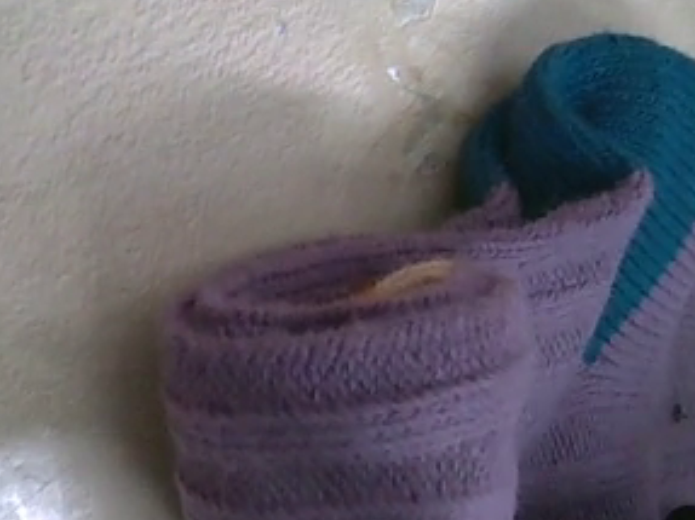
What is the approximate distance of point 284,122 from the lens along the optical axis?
4.62 inches

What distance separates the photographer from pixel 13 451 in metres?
0.10

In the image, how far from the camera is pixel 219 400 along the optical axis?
0.09 m

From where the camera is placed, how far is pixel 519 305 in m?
0.10

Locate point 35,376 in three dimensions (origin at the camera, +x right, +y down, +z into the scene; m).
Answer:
(-0.034, 0.013, 0.099)

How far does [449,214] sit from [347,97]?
28 millimetres

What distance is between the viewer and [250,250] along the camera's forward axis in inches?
4.63

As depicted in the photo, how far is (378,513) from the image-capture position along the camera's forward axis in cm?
9.7

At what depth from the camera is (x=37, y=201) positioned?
0.312ft

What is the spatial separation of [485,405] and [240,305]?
26 millimetres

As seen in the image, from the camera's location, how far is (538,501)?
0.15 m

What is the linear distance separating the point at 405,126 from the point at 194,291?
0.138ft

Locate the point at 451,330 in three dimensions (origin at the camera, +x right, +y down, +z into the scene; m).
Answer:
(0.010, 0.007, 0.094)

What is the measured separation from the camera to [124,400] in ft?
0.35

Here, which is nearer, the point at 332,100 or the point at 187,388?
the point at 187,388

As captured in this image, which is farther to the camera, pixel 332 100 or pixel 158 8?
pixel 332 100

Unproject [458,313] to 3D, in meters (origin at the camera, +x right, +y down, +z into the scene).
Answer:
(0.010, 0.005, 0.094)

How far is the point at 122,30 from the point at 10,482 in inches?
1.98
